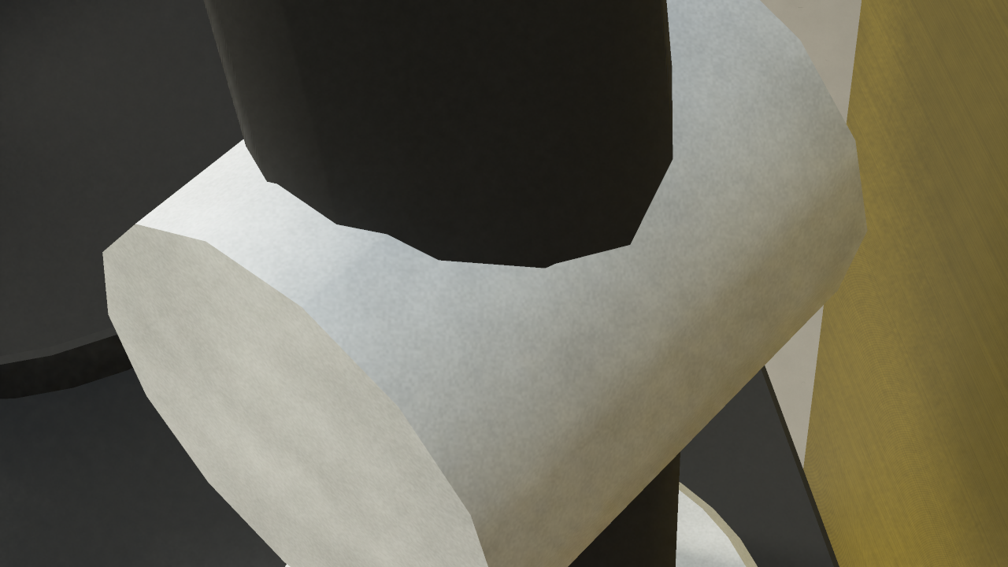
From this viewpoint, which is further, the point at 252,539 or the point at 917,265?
the point at 917,265

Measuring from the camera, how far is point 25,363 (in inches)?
21.66

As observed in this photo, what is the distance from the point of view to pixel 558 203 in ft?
1.08

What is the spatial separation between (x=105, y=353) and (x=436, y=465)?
26.5 cm

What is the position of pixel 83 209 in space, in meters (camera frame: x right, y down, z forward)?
(-0.132, -0.023, 0.636)

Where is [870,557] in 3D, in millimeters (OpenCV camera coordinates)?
(242, 181, 1335)

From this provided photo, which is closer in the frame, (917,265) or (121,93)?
(121,93)

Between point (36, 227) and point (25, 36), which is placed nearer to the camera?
point (36, 227)

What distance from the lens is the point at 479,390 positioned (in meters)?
0.33

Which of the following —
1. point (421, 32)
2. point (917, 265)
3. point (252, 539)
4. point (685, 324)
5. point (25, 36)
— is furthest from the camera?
point (917, 265)

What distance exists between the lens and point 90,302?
2.007ft

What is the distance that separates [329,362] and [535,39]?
0.06m

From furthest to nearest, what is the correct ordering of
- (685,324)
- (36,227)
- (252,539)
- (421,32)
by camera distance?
1. (36,227)
2. (252,539)
3. (685,324)
4. (421,32)

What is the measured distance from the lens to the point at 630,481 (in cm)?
36.3

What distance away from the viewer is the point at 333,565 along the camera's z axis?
15.19 inches

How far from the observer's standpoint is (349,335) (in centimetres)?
32.1

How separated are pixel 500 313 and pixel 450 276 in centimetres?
1.0

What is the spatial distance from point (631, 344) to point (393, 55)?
74 millimetres

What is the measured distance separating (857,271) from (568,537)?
91.2cm

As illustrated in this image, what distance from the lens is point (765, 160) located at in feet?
1.19

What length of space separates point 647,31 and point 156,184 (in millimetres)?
343

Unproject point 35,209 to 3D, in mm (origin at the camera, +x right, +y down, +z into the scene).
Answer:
(-147, -23, 637)

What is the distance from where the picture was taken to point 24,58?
0.68 meters
